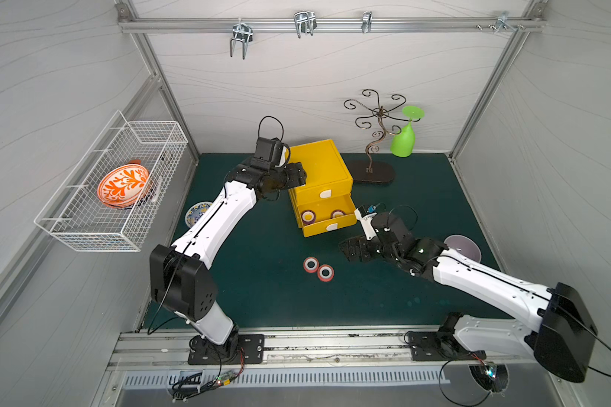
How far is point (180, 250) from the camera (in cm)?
45.2
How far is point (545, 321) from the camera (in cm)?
41.5
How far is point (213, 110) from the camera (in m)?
1.095
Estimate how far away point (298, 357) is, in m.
0.741
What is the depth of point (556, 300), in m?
0.456
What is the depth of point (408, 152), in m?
1.005
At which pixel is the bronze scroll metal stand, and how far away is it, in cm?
(368, 170), 115.4 cm
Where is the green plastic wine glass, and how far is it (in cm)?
(402, 143), 97.5 cm
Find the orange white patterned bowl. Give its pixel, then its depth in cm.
(123, 186), 68.3 cm
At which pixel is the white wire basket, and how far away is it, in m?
(113, 197), 0.657 m
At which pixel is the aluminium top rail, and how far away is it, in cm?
(534, 25), 80.6 cm
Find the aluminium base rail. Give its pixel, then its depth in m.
(284, 350), 0.761 m
